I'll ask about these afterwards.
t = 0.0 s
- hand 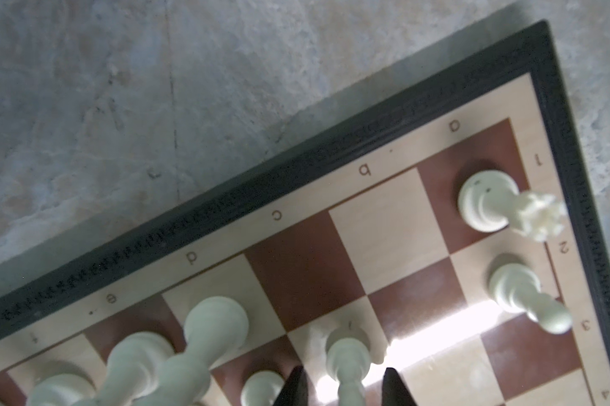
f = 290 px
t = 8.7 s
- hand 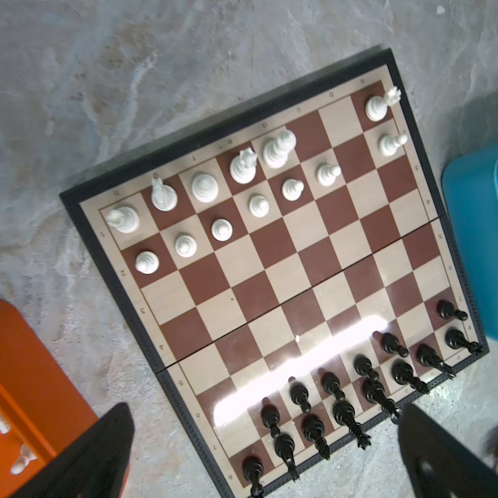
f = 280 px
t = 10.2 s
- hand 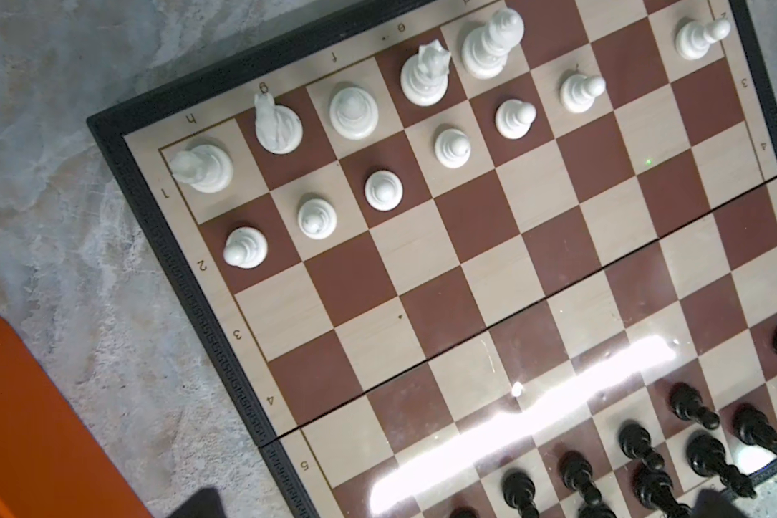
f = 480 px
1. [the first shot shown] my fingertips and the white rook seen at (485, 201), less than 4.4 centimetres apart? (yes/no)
No.
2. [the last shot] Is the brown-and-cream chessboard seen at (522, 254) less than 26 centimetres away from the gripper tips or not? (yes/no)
Yes.
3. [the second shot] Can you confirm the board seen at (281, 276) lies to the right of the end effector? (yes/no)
Yes.
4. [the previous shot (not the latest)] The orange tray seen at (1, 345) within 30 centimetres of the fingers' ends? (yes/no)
Yes.
